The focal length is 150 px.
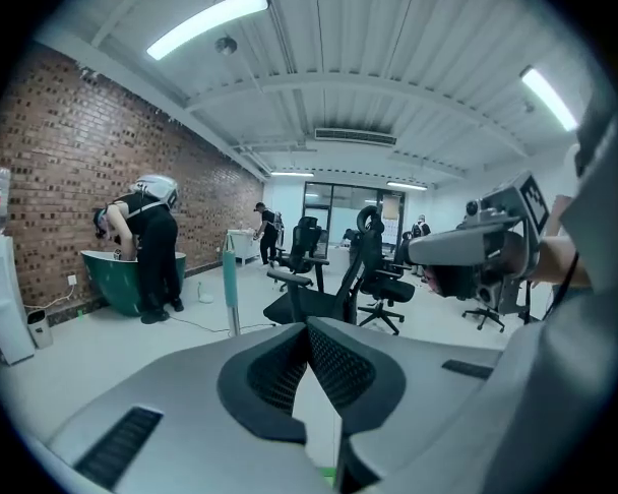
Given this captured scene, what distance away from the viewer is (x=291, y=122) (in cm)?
226.2

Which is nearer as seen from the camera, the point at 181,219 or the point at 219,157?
the point at 181,219

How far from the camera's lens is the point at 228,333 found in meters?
1.160

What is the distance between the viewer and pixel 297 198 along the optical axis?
479.0 cm

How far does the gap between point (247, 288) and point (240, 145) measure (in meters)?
2.794

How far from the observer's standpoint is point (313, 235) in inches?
87.32

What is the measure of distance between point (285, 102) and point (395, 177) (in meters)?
3.938

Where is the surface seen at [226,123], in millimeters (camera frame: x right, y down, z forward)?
(-1521, -2280, 2142)

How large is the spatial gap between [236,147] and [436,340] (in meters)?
4.663

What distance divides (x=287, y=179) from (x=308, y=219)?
10.578 feet

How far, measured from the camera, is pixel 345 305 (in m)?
0.912

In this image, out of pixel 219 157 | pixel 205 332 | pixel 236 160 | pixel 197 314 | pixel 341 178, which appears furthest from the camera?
pixel 341 178

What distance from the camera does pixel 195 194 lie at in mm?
2171

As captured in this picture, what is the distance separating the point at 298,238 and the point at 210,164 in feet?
7.282

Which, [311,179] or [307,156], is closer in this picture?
[307,156]

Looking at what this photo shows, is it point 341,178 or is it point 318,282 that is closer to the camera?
point 318,282

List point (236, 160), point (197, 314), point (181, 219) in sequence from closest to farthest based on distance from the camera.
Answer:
point (197, 314)
point (181, 219)
point (236, 160)

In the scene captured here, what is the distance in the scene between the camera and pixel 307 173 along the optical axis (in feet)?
12.763

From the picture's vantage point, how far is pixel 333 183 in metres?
4.676

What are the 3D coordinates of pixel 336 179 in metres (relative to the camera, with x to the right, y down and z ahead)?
(0.895, -2.152, 4.600)

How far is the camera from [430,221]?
158.37 inches

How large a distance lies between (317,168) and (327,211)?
1408 millimetres

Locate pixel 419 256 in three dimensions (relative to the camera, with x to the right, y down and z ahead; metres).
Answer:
(0.097, 0.009, 0.119)
